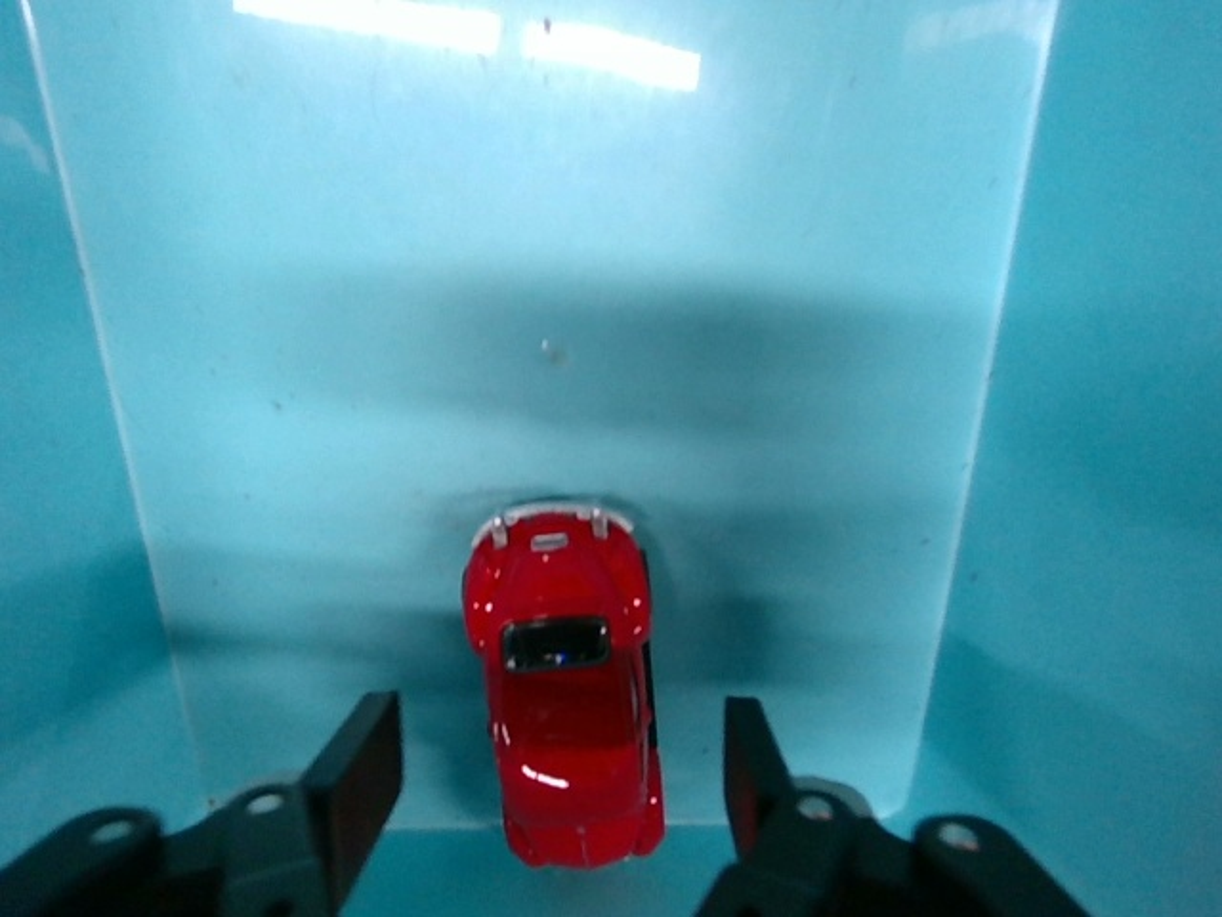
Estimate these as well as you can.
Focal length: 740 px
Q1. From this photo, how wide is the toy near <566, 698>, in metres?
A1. The toy near <566, 698> measures 0.040 m across.

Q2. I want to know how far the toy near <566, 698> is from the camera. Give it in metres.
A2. The toy near <566, 698> lies at roughly 0.177 m from the camera.

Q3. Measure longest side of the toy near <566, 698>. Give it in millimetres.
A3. The estimated length of the toy near <566, 698> is 96 mm.

